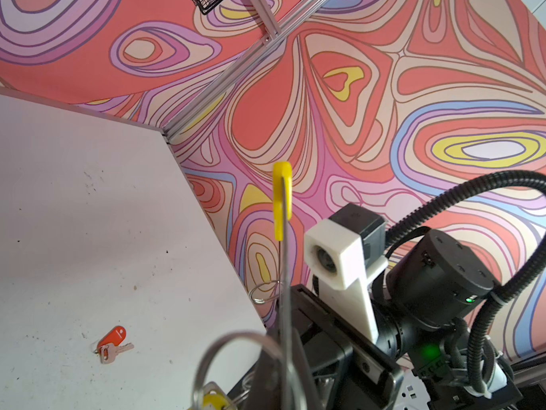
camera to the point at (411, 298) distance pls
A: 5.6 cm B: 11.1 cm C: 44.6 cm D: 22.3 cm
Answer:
D
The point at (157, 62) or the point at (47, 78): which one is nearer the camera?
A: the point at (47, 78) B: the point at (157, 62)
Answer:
A
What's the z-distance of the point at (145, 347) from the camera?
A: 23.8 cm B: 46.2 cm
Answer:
B
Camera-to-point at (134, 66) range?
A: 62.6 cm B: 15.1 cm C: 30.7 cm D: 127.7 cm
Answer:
A
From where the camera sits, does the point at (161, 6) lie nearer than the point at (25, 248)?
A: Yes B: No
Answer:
B
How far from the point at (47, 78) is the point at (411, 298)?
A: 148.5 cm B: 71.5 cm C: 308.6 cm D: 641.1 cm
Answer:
B
